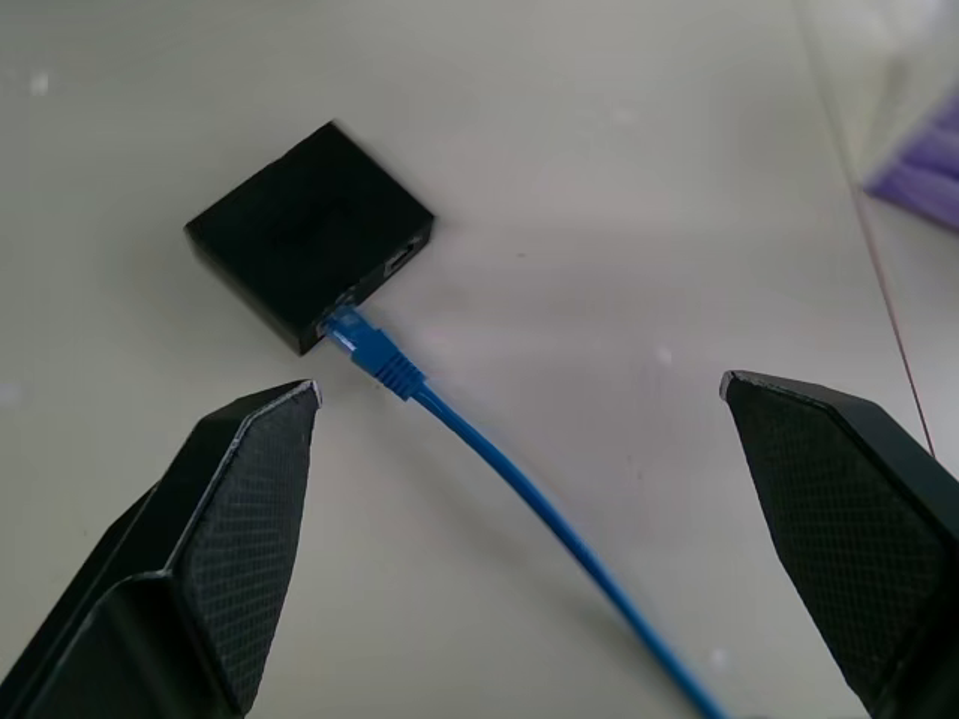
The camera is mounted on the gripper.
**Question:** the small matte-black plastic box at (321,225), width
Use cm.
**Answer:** 5.6 centimetres

